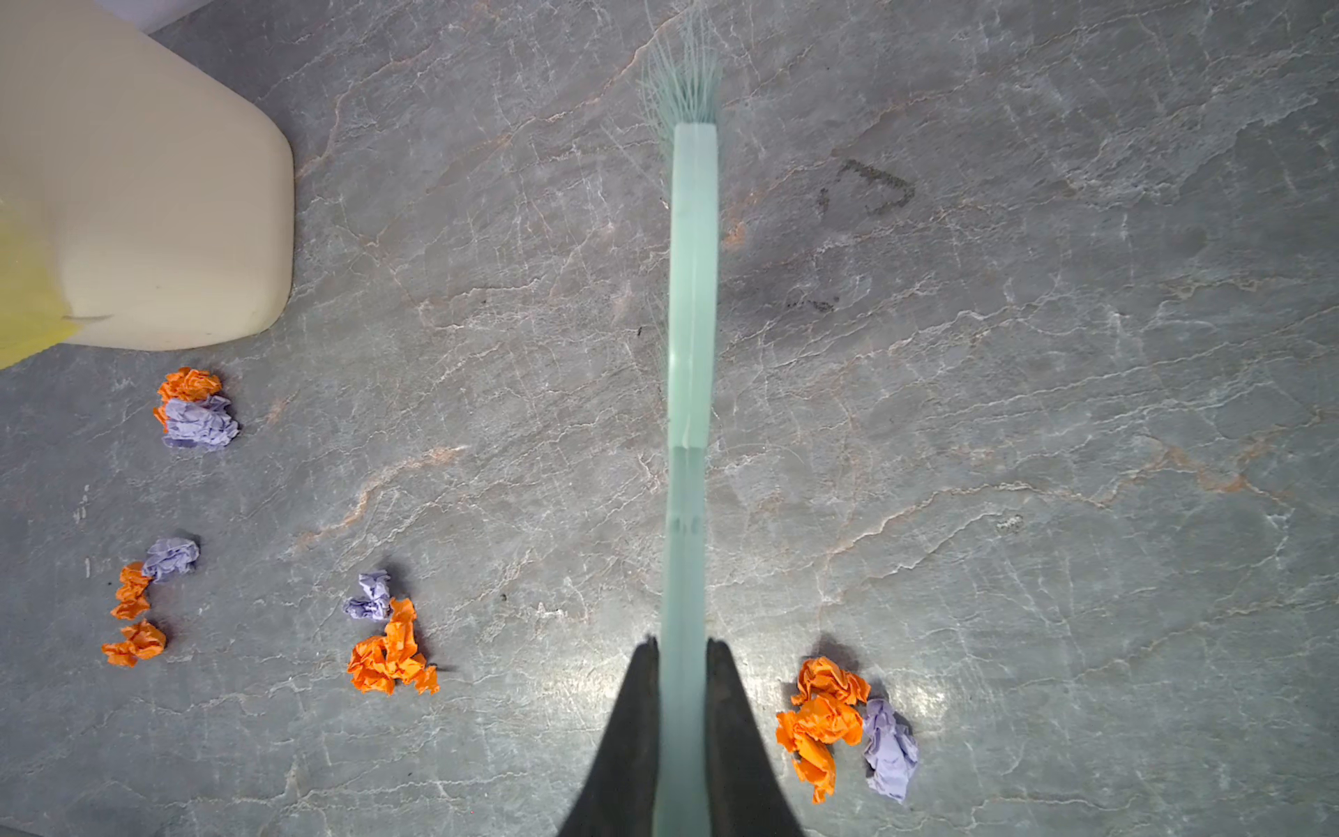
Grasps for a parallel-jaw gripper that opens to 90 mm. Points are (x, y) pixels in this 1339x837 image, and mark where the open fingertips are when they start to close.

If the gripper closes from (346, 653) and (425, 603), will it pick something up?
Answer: Yes

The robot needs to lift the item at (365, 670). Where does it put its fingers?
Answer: [[371, 568], [416, 699]]

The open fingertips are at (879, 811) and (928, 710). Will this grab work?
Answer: Yes

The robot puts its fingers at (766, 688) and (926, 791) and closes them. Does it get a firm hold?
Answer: Yes

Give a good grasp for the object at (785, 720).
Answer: [[760, 724], [938, 738]]

